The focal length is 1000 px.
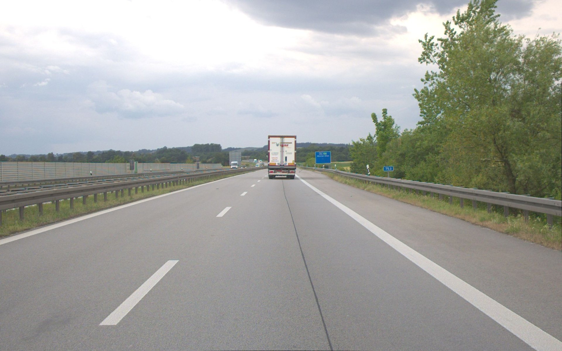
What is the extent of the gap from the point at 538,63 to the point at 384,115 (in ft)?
122

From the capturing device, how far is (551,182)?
4042 cm

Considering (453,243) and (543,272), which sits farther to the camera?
(453,243)

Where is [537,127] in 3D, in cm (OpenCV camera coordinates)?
(950, -161, 3690)

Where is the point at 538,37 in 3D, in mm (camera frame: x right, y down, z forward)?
(10086, -5208, 38974)

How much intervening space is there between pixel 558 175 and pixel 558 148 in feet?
3.33

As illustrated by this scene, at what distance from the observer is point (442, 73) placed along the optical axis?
47815 mm

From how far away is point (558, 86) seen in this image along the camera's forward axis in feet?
121

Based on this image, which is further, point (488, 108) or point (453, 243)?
point (488, 108)

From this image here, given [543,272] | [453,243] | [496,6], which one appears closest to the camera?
[543,272]

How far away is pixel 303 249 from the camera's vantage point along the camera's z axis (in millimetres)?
16942

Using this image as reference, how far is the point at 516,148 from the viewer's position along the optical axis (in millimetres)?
37784

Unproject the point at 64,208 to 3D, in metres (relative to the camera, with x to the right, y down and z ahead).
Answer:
(-6.25, 1.07, 29.17)

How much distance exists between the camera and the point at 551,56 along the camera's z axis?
37585 mm

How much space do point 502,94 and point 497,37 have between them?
2.73m

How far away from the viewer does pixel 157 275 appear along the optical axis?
13.3 metres

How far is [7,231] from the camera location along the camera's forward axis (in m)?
20.2

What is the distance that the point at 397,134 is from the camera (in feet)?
245

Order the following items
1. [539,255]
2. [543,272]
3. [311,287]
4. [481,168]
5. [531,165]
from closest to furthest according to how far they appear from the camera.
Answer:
[311,287], [543,272], [539,255], [531,165], [481,168]

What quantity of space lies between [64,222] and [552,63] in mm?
21204

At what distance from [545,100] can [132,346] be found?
1215 inches

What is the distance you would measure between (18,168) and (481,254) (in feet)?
218

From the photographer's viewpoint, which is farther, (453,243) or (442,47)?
(442,47)
